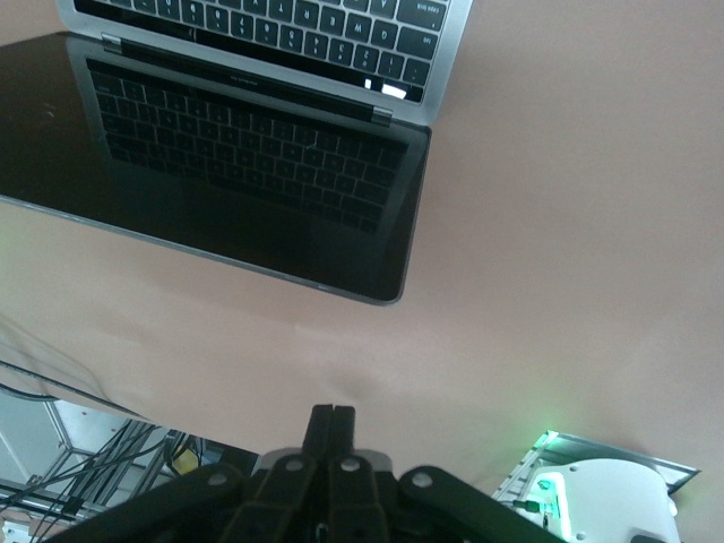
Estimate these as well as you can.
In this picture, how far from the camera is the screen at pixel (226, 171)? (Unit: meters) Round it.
0.24 m
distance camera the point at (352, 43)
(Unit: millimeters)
313 mm
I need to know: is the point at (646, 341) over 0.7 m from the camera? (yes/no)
No
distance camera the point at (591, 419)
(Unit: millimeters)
516 mm
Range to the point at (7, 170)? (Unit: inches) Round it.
8 in
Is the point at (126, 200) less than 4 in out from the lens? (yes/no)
No
